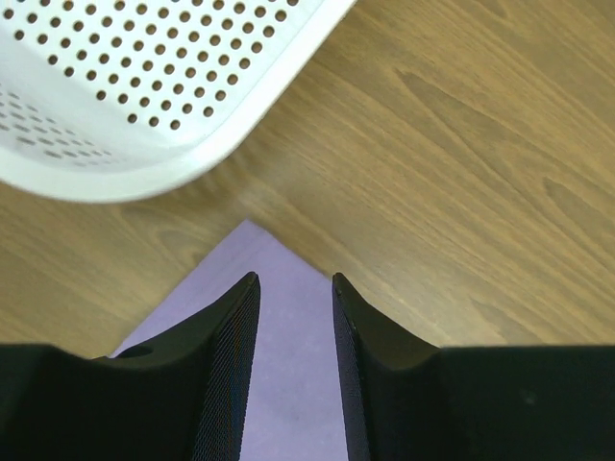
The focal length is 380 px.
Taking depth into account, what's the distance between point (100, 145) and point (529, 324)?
11.5 inches.
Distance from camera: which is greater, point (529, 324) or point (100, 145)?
Point (529, 324).
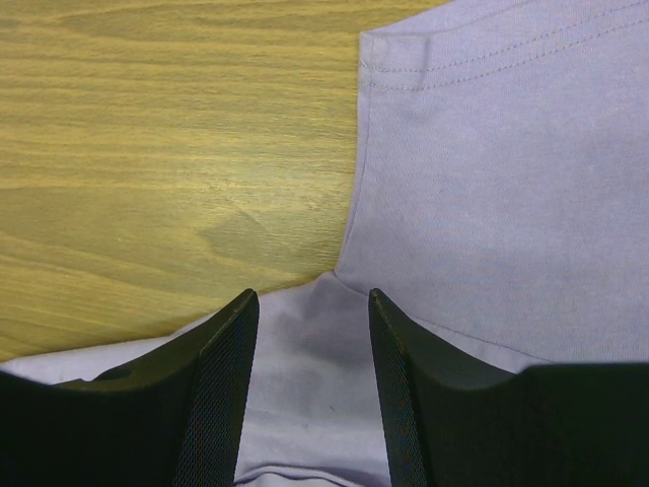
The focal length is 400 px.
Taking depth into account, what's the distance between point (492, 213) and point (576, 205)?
1.2 inches.
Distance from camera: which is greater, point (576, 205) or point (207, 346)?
Point (576, 205).
